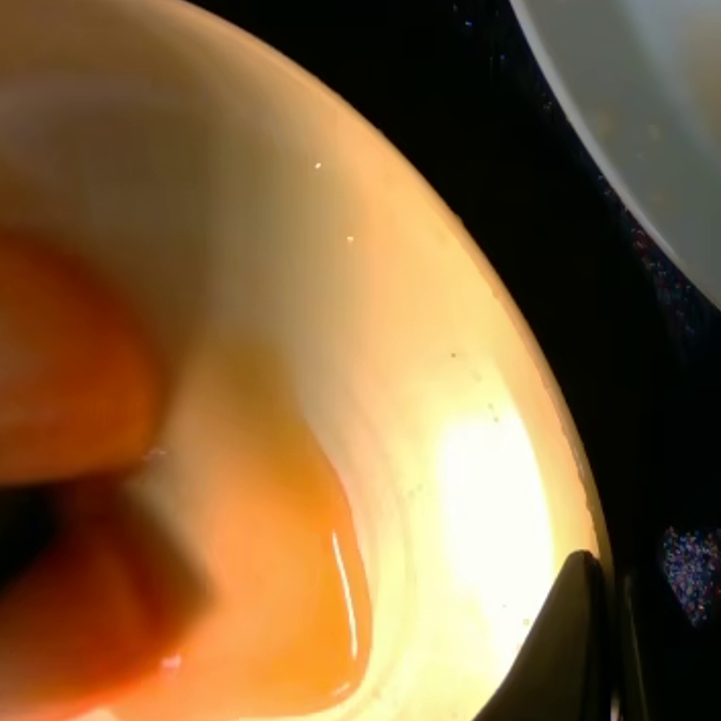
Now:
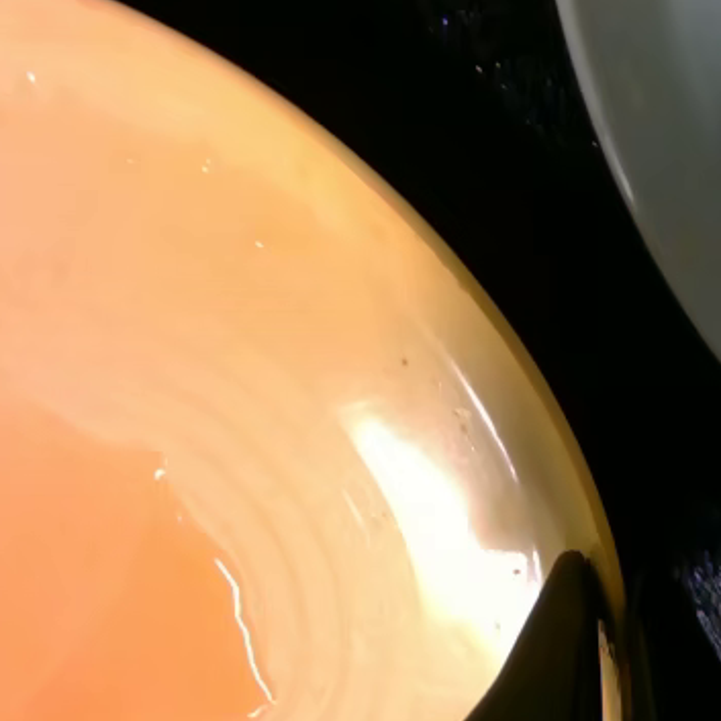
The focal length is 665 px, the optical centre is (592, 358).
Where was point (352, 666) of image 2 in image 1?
[267, 593]
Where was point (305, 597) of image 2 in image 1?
[232, 528]
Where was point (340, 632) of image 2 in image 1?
[258, 561]
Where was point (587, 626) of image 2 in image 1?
on the gripper
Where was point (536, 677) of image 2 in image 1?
on the gripper
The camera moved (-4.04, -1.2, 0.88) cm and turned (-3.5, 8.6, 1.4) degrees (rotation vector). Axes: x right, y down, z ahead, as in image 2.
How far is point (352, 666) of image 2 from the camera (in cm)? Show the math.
In image 1: (267, 593)
Lens distortion: small
Without the rotation = (267, 593) rotated by (3.5, -8.6, -1.4) degrees = (147, 577)
Shift in x = 147 − 352 = -205 px
Pixels from centre = 147 − 592 = -445 px
Depth = (focal length × move right − pixels from centre × move ahead) ÷ shift = (665 × (-4.04) − (-445) × 0.88) ÷ (-205) = (-2686.6 − (-391.6)) ÷ (-205) = -2295 ÷ (-205) = 11.2 cm
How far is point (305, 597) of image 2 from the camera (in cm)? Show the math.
In image 1: (232, 528)
Lens distortion: small
Without the rotation = (232, 528) rotated by (3.5, -8.6, -1.4) degrees = (102, 511)
Shift in x = 102 − 305 = -203 px
Pixels from centre = 102 − 592 = -490 px
Depth = (focal length × move right − pixels from centre × move ahead) ÷ shift = (665 × (-4.04) − (-490) × 0.88) ÷ (-203) = (-2686.6 − (-431.2)) ÷ (-203) = -2255.4 ÷ (-203) = 11.1 cm
